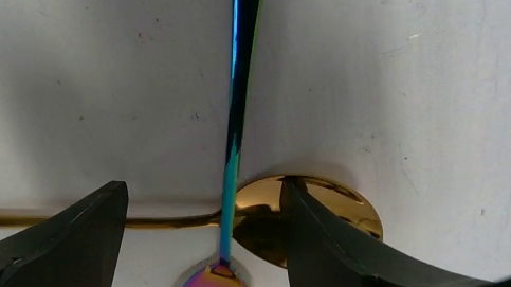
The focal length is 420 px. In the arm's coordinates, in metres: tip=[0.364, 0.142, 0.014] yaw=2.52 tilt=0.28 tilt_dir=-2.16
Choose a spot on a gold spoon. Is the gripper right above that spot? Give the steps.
Gold spoon: at (258, 230)
Going straight down, the gripper lands at: (203, 185)
Gap right in the picture: about 0.022 m
Gap up in the picture: about -0.019 m
Picture right, in the arm's axes = (cos(yaw), sin(yaw)) = (cos(2.52), sin(2.52)) = (-0.813, 0.582)
Picture up, in the arm's axes = (-sin(yaw), cos(yaw)) = (-0.582, -0.813)
Move = gap right * picture right + gap up * picture up = 0.022 * (-0.813, 0.582) + (-0.019) * (-0.582, -0.813) = (-0.007, 0.028) m
New position = tip + move = (0.364, 0.142) + (-0.007, 0.028) = (0.357, 0.170) m
Distance to move = sqrt((-0.007)^2 + 0.028^2) = 0.029 m
Lined up (within 0.02 m)? 0.029 >= 0.02, so no
